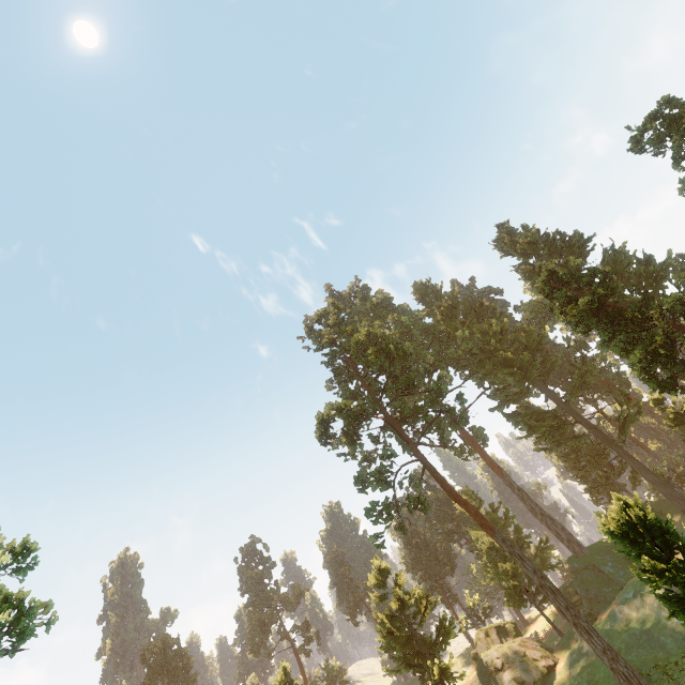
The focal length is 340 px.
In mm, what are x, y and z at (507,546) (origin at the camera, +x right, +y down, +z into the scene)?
(14220, 17534, 29453)

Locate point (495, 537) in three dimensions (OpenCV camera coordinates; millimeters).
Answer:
(13457, 17234, 30219)

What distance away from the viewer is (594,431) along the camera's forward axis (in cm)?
4478

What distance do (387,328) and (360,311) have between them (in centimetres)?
1048

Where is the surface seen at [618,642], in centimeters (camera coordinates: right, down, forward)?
(2252, 2453, 2798)

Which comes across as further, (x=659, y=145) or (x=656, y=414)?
(x=656, y=414)

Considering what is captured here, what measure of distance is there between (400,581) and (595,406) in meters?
42.1

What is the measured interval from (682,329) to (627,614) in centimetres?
2490

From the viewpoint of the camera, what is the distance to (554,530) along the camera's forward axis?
136 feet

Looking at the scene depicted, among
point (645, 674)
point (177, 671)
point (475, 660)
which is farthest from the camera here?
point (177, 671)

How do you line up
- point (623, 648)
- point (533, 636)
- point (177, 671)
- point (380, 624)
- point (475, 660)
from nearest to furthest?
point (623, 648) < point (380, 624) < point (475, 660) < point (533, 636) < point (177, 671)

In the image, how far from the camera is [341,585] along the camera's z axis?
7012 centimetres

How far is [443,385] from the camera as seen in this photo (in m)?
37.1

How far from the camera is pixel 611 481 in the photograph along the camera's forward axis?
172ft

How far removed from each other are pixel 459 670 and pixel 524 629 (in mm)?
14700

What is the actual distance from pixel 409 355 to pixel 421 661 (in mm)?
32761

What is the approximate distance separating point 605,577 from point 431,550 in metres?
34.3

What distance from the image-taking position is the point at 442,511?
69.6 meters

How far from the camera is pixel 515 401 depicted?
175ft

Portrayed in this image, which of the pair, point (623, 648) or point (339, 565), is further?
point (339, 565)

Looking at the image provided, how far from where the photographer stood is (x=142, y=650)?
192 ft

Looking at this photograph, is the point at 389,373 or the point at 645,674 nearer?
the point at 645,674

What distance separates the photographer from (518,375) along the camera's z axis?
4866 cm
